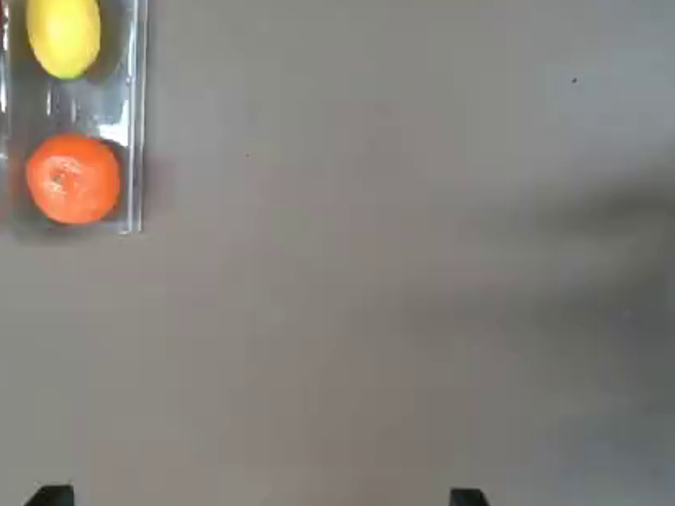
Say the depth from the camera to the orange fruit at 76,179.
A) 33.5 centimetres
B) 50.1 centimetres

B

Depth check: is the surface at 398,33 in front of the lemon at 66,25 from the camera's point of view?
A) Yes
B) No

B

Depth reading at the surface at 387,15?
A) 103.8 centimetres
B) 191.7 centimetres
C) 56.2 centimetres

C

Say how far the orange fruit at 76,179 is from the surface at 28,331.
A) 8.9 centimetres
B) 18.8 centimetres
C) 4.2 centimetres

B

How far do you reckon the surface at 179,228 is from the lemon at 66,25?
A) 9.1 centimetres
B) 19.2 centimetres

B

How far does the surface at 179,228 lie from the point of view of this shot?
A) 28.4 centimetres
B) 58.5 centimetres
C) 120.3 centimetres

B

